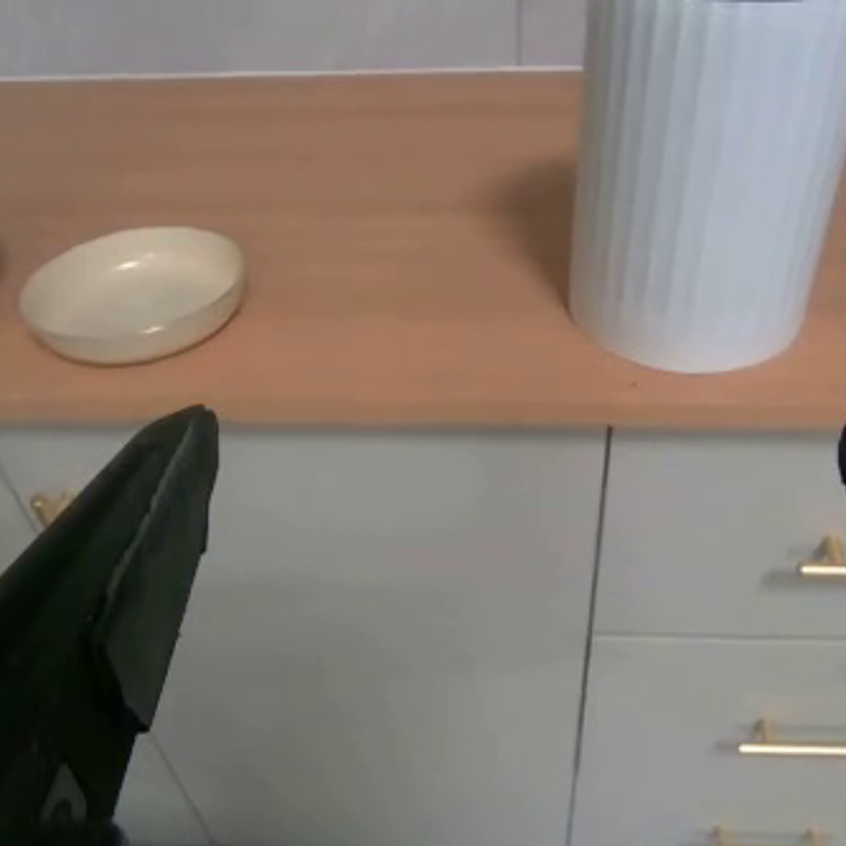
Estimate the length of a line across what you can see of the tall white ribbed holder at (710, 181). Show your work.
Real span ~ 12.9 cm
Opposite edges: (578, 173), (836, 190)
Span in the image = sqrt((836 - 578)**2 + (190 - 173)**2) = 259 px
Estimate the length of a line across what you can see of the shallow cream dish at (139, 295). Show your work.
Real span ~ 12.9 cm
Opposite edges: (24, 324), (244, 269)
Span in the image = sqrt((244 - 24)**2 + (324 - 269)**2) = 227 px
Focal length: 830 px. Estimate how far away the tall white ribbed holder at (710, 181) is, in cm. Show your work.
Distance = focal length * real span / span in the image = 830 * 12.9 / 259 = 41.3 cm
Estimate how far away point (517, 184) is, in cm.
65.1
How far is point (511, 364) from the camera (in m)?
0.460
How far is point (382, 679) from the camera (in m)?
0.657
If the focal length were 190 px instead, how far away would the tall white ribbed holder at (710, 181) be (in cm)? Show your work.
Distance = focal length * real span / span in the image = 190 * 12.9 / 259 = 9.5 cm
